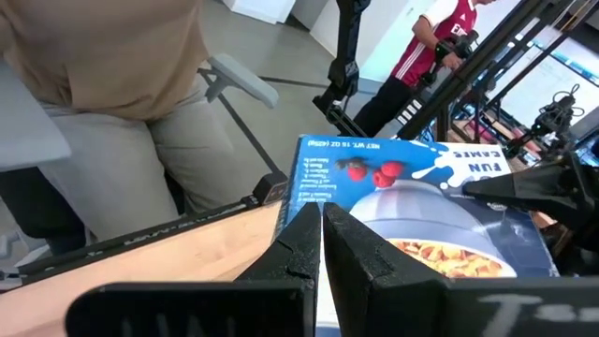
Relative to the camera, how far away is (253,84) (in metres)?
0.910

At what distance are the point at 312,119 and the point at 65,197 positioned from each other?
2290 mm

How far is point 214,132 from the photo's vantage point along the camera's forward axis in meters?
0.775

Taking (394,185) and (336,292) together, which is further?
(394,185)

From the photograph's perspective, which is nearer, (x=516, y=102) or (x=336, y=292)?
(x=336, y=292)

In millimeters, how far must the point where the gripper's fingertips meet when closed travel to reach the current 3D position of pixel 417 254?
134

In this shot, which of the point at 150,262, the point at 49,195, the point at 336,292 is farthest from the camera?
the point at 49,195

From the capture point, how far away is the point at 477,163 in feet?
0.864

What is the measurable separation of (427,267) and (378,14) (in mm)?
4369

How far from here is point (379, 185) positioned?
24.4 centimetres

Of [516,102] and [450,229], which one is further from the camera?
[516,102]

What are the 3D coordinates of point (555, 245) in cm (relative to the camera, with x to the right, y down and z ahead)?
(21.5, 6.6, 25.2)

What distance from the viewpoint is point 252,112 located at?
2297 mm

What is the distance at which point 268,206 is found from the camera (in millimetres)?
506

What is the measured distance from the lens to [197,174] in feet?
2.480

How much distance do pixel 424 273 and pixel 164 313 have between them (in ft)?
0.160

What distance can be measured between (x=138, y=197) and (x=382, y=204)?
55.6cm

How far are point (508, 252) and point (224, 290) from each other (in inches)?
9.72

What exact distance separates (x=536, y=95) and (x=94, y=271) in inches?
157.80

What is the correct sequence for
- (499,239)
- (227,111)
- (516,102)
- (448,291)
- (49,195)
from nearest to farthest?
(448,291) → (499,239) → (49,195) → (227,111) → (516,102)

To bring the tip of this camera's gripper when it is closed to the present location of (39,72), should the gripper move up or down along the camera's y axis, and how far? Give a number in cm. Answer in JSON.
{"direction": "up", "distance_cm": 17.9}

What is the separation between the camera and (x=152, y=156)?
2.235 feet

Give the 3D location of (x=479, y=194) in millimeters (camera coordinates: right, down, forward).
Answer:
(144, 21, 240)

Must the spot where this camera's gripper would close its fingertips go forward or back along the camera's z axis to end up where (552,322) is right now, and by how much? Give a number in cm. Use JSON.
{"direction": "back", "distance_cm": 7.4}

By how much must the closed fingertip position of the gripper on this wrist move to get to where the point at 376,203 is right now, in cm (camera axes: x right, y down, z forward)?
(5.0, 1.0, 12.6)

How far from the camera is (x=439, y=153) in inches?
10.56

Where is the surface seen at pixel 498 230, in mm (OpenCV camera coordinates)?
(151, 48, 227)
